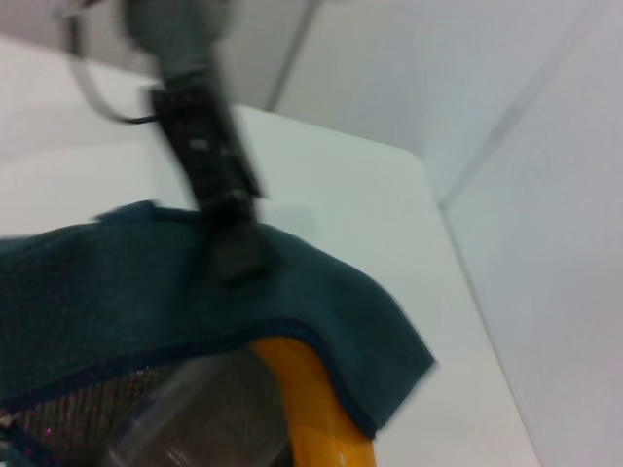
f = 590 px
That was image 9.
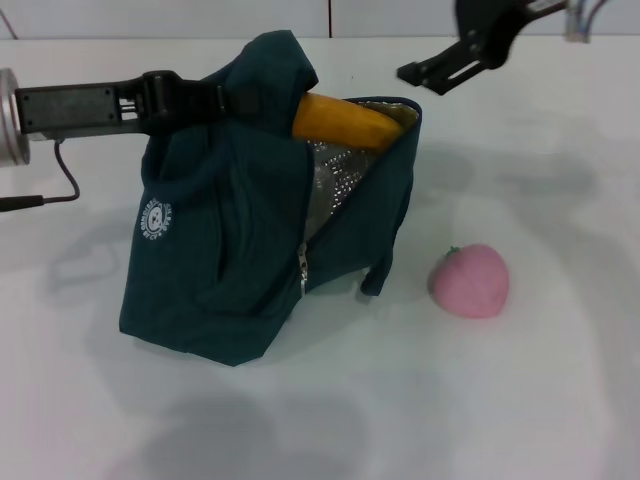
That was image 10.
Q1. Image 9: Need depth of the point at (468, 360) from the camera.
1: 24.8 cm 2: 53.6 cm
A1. 2

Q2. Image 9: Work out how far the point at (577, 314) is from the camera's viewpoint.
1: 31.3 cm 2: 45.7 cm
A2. 2

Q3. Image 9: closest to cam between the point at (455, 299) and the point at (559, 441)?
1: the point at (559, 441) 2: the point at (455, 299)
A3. 1

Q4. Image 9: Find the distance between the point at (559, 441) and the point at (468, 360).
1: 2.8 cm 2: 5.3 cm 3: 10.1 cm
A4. 3

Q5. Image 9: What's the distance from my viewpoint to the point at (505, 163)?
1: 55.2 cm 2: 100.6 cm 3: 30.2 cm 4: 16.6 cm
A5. 1

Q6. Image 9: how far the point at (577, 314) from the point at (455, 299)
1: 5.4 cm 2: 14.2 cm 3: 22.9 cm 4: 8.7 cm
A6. 2

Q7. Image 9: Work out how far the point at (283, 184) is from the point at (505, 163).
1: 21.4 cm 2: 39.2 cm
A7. 1

